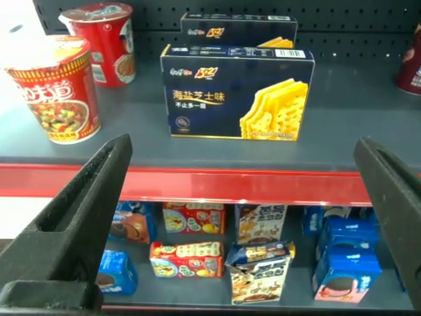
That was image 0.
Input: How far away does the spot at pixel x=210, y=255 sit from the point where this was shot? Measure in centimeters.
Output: 59.2cm
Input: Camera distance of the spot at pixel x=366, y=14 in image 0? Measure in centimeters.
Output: 47.2cm
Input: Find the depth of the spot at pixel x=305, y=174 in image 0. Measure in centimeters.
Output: 30.4cm
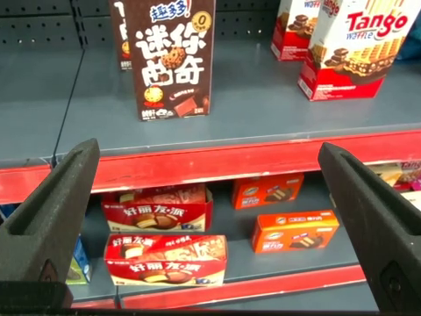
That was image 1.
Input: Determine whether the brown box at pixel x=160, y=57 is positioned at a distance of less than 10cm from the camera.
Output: no
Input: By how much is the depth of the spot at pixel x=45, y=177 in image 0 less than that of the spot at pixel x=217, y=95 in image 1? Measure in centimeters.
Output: 8.9cm
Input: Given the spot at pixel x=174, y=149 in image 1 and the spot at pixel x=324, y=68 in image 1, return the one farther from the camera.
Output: the spot at pixel x=324, y=68 in image 1
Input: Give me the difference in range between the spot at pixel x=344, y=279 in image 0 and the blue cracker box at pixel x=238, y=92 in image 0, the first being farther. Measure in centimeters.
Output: 22.1cm
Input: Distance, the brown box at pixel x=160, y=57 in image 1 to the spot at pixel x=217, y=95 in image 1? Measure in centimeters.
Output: 13.1cm
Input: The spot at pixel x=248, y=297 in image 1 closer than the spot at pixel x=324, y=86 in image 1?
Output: no
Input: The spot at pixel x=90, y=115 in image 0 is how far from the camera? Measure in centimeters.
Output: 33.7cm
